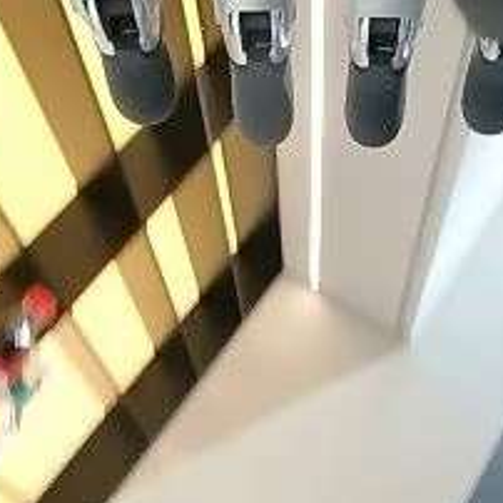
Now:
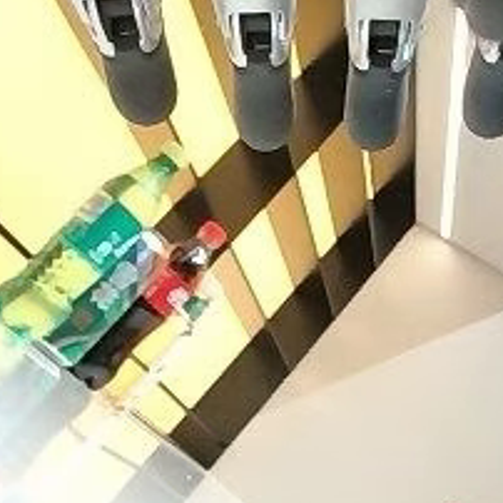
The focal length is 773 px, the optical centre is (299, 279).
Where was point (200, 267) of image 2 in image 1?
[21, 346]
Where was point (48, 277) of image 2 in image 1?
out of view
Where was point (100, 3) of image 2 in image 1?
on the gripper
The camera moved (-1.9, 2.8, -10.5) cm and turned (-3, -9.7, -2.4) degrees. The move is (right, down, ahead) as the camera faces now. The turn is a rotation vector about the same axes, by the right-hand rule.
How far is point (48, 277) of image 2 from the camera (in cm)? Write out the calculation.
Match in image 1: out of view, so can't triangulate
Estimated depth ~ 66.3 cm
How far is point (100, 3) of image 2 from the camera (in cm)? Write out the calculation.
Match in image 1: it moves with the camera, so can't triangulate
Estimated depth ~ 13.7 cm
